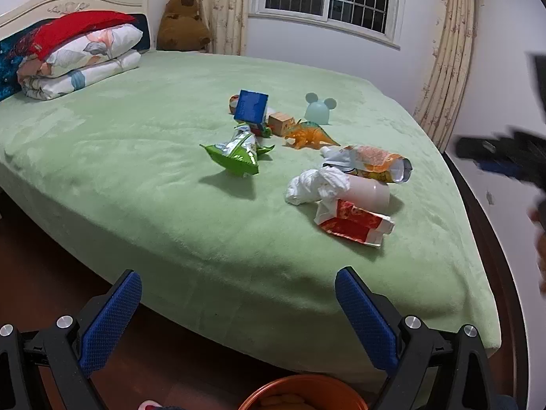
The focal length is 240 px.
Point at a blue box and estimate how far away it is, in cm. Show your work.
Pixel: (251, 105)
Opposite edges: (236, 103), (266, 112)
Apparent size = sqrt((266 - 236)^2 + (112 - 103)^2) = 31 px
Actual size ≈ 5.0 cm
Distance = focal length * actual size / apparent size = 240 * 5.0 / 31 = 38.7 cm
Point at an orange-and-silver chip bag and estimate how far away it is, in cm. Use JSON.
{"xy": [372, 158], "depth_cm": 27.7}
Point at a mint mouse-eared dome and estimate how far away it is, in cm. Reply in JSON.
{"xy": [319, 109], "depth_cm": 53.9}
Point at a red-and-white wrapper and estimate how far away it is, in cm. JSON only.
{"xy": [354, 222], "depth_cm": 23.6}
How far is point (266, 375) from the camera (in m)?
0.540
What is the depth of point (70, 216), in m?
0.346
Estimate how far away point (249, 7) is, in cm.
184.3
